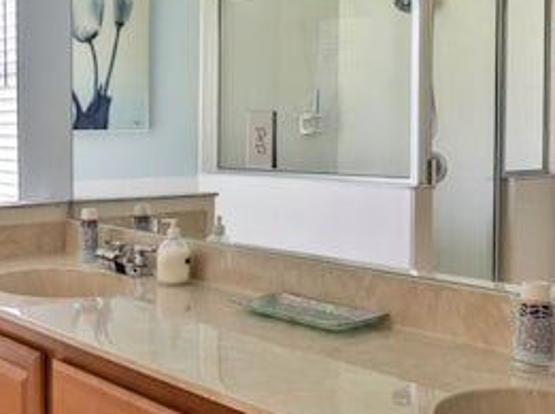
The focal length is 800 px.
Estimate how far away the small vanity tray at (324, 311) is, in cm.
174.2
